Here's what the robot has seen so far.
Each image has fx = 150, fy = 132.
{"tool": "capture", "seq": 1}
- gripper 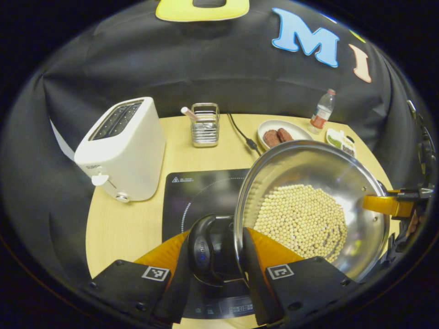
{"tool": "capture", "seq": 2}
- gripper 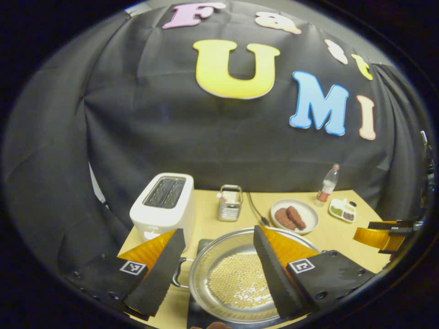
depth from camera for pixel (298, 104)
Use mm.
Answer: 485
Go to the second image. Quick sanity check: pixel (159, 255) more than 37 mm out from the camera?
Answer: yep
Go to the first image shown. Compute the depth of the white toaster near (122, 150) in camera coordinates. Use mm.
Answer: 181
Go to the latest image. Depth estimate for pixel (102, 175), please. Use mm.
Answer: 583
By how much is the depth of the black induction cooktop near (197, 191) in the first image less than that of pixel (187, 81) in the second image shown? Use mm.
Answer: 184
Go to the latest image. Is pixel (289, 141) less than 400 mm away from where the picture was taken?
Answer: nope
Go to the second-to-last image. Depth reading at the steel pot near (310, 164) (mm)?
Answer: 213
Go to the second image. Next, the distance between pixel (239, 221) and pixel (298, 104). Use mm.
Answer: 563
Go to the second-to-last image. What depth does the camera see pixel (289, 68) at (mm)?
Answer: 379
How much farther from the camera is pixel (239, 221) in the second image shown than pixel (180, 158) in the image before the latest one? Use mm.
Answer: 86
